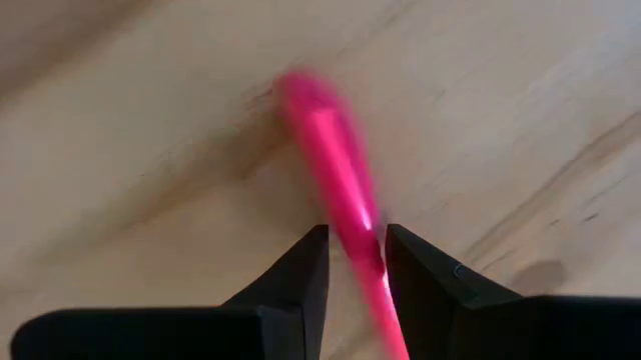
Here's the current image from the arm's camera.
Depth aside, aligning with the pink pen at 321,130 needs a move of 1.2 centimeters to the left and 3.4 centimeters up.
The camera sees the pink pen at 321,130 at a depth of 10.2 centimeters.
